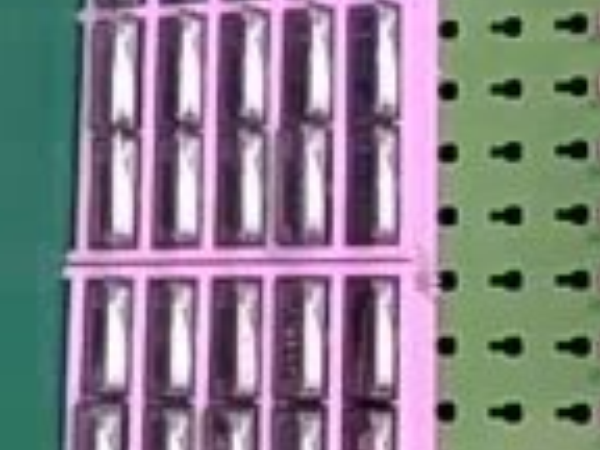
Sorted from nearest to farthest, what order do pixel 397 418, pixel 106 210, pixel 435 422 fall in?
pixel 397 418
pixel 106 210
pixel 435 422

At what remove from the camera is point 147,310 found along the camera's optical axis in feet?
1.873

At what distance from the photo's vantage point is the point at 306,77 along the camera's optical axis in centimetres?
58.3

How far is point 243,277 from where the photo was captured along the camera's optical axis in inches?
22.12

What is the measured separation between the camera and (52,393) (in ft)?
1.880

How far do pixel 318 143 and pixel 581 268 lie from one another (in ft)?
0.772

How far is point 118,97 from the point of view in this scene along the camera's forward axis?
598 mm

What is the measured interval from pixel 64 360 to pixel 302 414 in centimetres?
16.2

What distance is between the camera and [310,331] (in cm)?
54.1

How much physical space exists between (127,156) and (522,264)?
0.972ft

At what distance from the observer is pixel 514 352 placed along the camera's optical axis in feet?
2.236

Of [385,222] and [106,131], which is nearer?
[385,222]

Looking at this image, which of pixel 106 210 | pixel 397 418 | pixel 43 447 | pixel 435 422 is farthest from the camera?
pixel 435 422

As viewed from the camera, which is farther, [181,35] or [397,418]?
[181,35]

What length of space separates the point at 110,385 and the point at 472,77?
1.180 ft

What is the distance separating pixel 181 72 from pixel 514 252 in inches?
10.82

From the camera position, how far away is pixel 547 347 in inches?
25.74

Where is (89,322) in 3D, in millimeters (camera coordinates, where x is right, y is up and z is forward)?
(-132, -63, 585)

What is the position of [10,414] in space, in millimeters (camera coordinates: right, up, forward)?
(-166, -111, 530)

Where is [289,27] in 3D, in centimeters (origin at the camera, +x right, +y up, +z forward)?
(-0.5, 12.3, 58.6)

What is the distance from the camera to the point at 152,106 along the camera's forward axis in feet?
1.948

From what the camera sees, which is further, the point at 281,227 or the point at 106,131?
the point at 106,131

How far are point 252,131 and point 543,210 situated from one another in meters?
0.239
